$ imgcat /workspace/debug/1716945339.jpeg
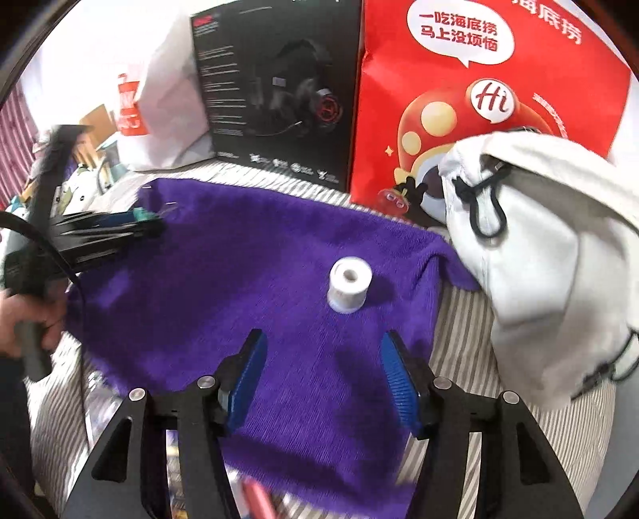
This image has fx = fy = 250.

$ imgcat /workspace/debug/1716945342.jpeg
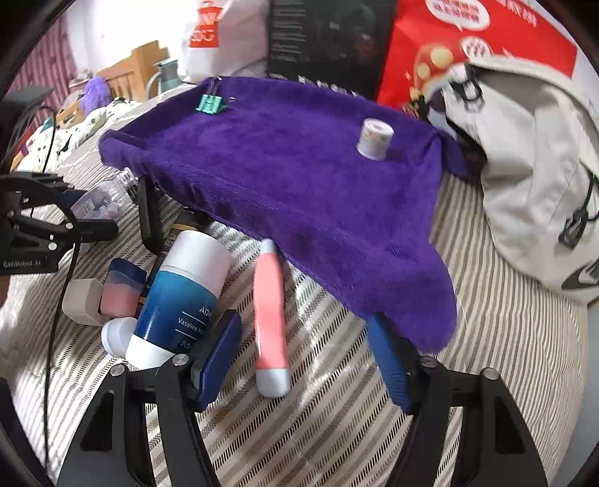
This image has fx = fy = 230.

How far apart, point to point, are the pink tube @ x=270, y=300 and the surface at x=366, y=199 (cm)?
10.8 centimeters

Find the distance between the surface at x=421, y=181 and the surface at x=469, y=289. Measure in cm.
9.1 centimeters

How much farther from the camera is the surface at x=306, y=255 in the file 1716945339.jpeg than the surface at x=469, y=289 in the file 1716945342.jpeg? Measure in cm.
7.8 centimeters

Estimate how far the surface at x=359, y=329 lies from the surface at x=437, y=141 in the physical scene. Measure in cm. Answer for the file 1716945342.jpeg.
19.6 centimeters

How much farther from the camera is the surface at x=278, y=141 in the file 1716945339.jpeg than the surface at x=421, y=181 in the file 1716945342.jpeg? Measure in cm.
9.3 centimeters

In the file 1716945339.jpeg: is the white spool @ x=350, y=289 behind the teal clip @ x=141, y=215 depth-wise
No

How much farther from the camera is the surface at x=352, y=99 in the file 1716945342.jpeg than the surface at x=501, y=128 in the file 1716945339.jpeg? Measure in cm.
10.3 centimeters

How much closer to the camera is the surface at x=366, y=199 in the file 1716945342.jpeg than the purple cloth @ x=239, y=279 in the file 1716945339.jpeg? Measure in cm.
3.3 centimeters

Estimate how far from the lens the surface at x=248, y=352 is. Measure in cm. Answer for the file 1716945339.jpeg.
9.0 centimeters

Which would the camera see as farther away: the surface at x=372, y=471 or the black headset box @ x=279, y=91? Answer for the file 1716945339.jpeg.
The black headset box @ x=279, y=91

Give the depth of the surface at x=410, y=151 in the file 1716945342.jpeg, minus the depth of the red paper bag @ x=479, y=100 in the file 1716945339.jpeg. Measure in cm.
9.8 centimeters

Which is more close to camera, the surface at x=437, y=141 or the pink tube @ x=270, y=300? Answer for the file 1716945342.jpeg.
The pink tube @ x=270, y=300

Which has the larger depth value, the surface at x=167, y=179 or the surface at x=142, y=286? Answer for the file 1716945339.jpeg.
The surface at x=167, y=179

